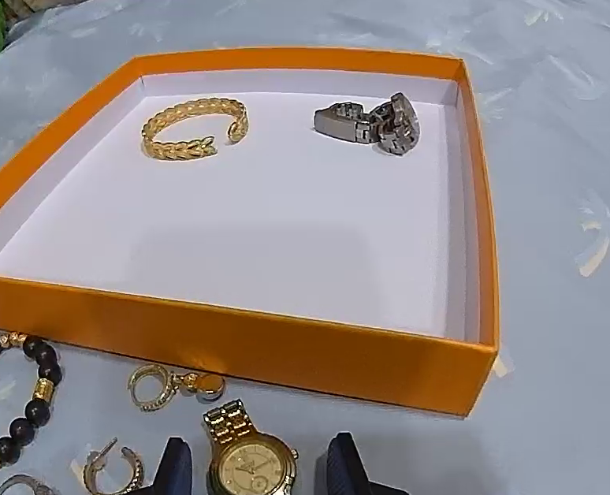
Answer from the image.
### The gold watch @ [256, 474] or the silver watch @ [371, 121], which one's closer?
A. the silver watch B. the gold watch
B

### Is the camera closer to the orange tray @ [224, 326] than to the point at [568, 332]?
A. No B. Yes
B

### Between the orange tray @ [224, 326] and the silver watch @ [371, 121], how far is it?
A. 426 mm B. 96 mm C. 157 mm D. 259 mm
C

### Estimate depth: the point at [511, 102].
A. 274 mm B. 434 mm C. 688 mm
A

### The point at [606, 267] and the point at [214, 440]: which one is nearer to the camera?
A. the point at [214, 440] B. the point at [606, 267]
A

### Estimate how far from the lens the point at [273, 473] is.
A. 113 mm B. 58 mm C. 222 mm
A

### How far away from the viewer does the point at [301, 414] sit?
A. 449 mm B. 244 mm C. 133 mm D. 825 mm
C

